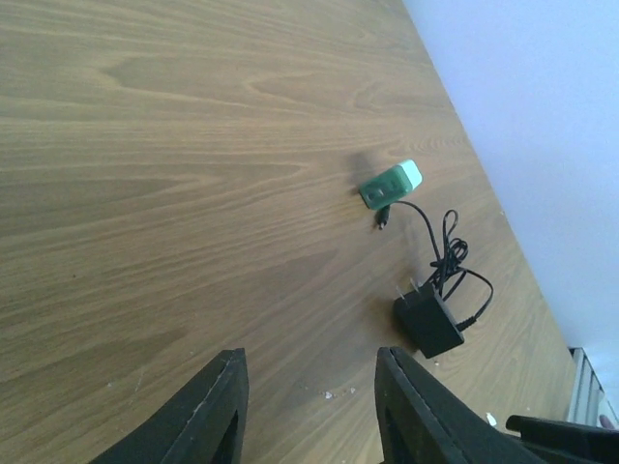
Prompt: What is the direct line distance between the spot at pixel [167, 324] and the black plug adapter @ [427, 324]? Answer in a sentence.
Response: It comes to 7.8 inches.

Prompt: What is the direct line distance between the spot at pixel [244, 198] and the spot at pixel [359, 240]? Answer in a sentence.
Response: It comes to 4.4 inches.

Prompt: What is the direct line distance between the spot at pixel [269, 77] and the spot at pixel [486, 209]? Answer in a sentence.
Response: It comes to 15.9 inches.

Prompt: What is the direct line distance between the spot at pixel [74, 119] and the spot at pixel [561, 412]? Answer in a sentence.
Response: It comes to 24.4 inches.

